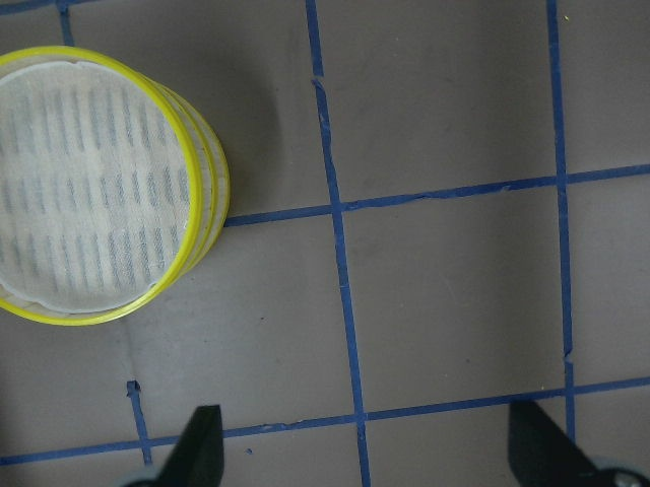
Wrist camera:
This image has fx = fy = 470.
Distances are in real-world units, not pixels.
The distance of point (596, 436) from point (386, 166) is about 39 cm.
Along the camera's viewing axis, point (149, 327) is 51 cm out.
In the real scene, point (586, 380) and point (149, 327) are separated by 49 cm, point to point.
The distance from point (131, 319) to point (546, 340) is 45 cm.
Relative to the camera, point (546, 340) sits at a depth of 52 cm.
